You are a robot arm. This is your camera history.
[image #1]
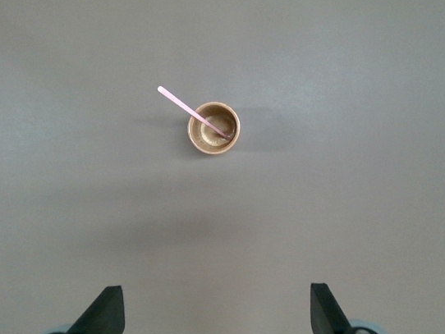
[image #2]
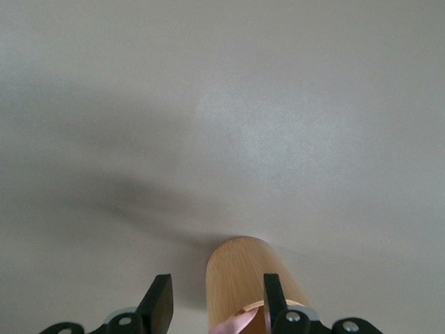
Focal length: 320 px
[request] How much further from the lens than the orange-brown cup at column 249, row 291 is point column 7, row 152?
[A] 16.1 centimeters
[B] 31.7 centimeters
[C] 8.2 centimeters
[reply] [C] 8.2 centimeters
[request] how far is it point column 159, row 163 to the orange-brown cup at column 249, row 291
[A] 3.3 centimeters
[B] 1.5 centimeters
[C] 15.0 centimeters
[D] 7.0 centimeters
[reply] [C] 15.0 centimeters
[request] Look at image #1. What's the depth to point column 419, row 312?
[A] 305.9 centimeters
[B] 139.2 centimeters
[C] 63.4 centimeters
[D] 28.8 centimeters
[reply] [C] 63.4 centimeters
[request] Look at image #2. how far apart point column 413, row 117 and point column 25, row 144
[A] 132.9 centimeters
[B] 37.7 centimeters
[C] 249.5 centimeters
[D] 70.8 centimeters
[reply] [B] 37.7 centimeters
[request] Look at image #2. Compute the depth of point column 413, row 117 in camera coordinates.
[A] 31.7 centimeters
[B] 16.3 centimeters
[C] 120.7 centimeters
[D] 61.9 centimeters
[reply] [A] 31.7 centimeters
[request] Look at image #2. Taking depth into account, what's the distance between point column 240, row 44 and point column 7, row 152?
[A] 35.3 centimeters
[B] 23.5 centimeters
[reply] [B] 23.5 centimeters
